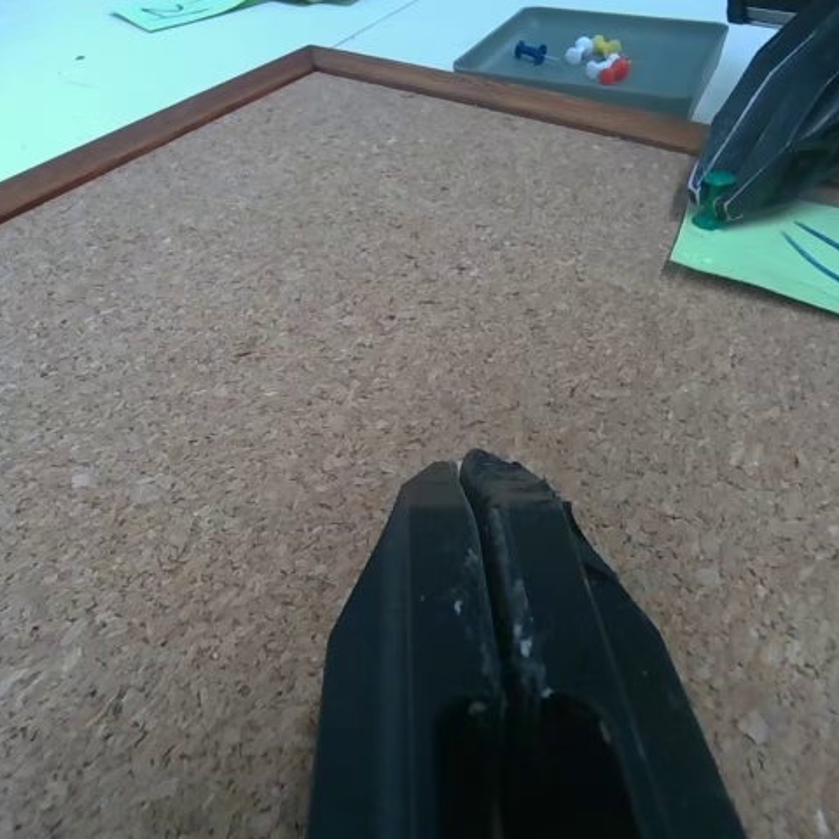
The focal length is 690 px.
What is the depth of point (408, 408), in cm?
12.7
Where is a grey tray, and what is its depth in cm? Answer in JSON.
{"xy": [495, 49], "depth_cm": 28.1}
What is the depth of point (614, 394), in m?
0.13
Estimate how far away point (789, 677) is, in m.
0.09
